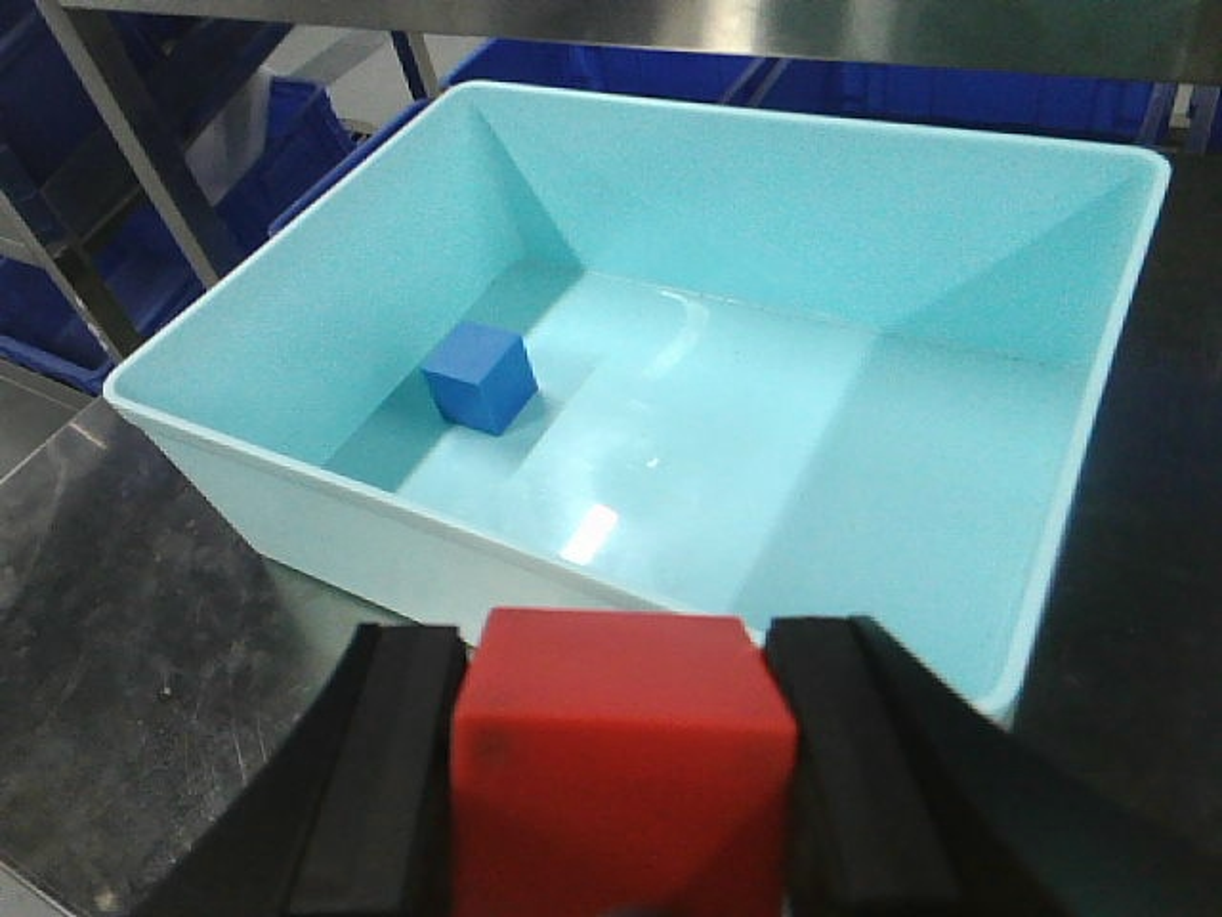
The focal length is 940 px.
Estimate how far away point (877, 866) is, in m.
0.073
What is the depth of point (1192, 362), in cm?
39.4
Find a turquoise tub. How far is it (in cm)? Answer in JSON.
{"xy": [821, 339], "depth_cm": 43.9}
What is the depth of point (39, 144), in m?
0.989
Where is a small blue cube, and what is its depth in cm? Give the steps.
Position in the image: (482, 381)
Edges: (443, 415), (520, 338)
Span in pixels = √((520 − 443)² + (415 − 338)²) = 109 px
Real span ≈ 5.1 cm
Depth = focal length × real span ÷ span in pixels = 940 × 5.1 ÷ 109 = 44.0 cm
